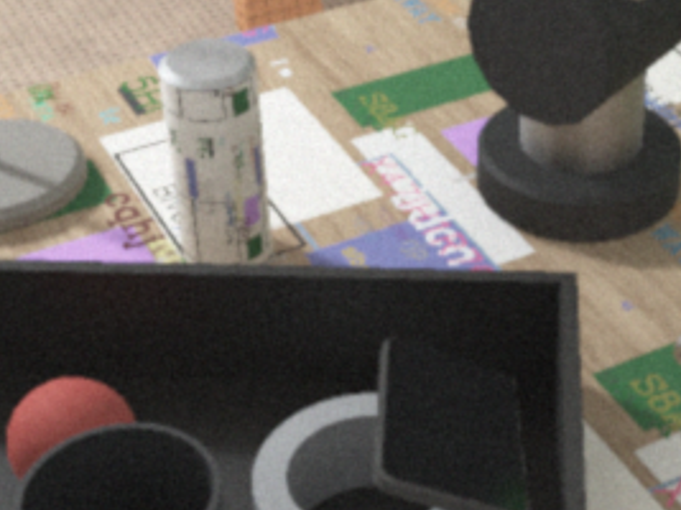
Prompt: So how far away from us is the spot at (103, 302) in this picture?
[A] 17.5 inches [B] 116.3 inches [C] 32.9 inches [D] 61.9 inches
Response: [C]

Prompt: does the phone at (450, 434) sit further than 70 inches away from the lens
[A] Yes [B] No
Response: [B]

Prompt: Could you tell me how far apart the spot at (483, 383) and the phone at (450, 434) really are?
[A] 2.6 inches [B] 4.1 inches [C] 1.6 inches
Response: [A]

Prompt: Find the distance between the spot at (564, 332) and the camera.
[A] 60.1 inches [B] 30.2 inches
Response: [B]

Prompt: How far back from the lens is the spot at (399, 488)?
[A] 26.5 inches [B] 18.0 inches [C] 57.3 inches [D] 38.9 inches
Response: [A]

